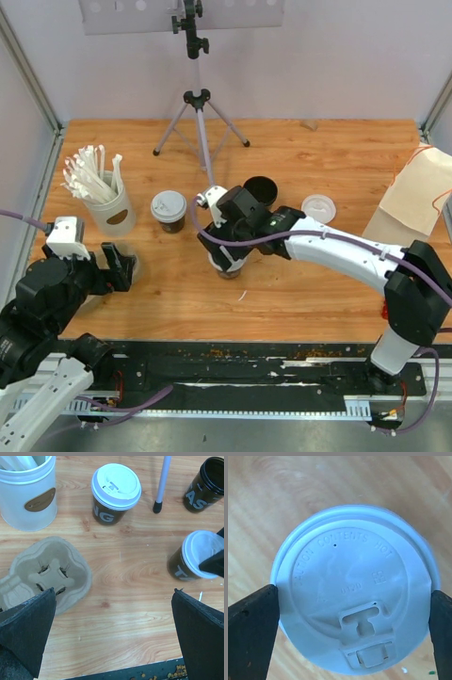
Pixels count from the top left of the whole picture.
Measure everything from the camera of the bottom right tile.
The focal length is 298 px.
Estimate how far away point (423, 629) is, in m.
0.14
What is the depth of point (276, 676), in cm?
27.4
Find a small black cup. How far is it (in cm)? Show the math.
Pixel: (351, 580)
Opposite edges: (340, 506), (374, 672)
Size in the image = √((374 − 340)² + (672 − 506)²) = 169 px
True size ≈ 8.3 cm
Depth = focal length × true size / size in the image = 298 × 8.3 / 169 = 14.6 cm
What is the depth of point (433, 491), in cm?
23.6
